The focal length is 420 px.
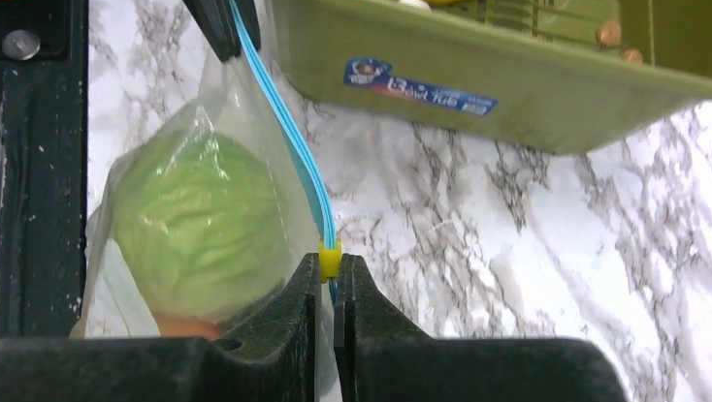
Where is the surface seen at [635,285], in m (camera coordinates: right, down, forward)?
(0.267, 0.081, 0.397)

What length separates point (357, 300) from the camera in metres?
0.098

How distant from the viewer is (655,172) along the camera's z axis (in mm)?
437

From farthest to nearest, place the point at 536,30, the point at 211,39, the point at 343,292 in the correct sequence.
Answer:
the point at 536,30
the point at 211,39
the point at 343,292

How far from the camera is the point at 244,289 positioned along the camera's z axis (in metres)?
0.184

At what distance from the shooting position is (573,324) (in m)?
0.377

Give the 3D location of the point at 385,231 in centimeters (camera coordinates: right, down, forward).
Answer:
(2.6, 2.7, 37.7)

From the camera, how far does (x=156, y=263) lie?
0.571 ft

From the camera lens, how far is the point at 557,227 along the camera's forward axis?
402 millimetres

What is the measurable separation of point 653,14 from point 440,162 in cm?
25.3

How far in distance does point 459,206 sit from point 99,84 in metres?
0.347

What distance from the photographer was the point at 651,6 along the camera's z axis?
0.413 m

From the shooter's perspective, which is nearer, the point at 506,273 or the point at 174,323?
the point at 174,323

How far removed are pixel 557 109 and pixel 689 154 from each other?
9.62 inches

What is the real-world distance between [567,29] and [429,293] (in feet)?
1.038

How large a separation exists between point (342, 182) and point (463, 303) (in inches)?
5.97

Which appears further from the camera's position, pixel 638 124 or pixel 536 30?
pixel 536 30

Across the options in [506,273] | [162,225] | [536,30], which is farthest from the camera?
[536,30]

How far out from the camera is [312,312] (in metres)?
0.091

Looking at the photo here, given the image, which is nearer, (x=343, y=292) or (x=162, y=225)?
(x=343, y=292)

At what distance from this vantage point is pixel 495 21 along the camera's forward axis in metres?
0.432

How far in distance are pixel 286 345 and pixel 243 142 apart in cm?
12.3

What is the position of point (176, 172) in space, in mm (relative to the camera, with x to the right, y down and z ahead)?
(-75, -12, 175)
